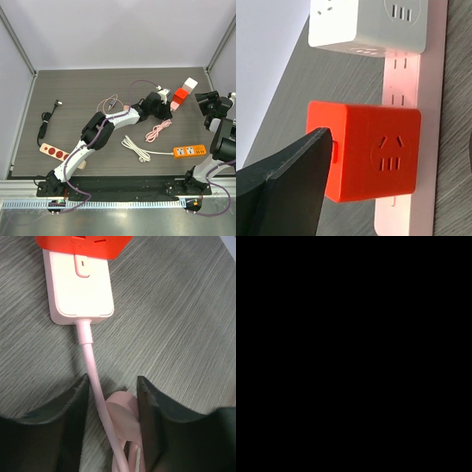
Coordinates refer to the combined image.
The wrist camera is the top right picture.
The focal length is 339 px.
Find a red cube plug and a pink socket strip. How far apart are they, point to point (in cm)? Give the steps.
Red cube plug: at (374, 151), depth ~ 21.1 cm
Pink socket strip: at (410, 213), depth ~ 24.1 cm
Difference in the image plane ~ 5.5 cm
Depth difference = 24.1 - 21.1 = 3.0 cm
Total distance = sqrt(difference in the image plane**2 + depth difference**2) = sqrt(5.5**2 + 3.0**2) = 6.3 cm
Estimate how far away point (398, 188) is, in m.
0.227
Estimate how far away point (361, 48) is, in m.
0.219
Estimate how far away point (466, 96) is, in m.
0.240
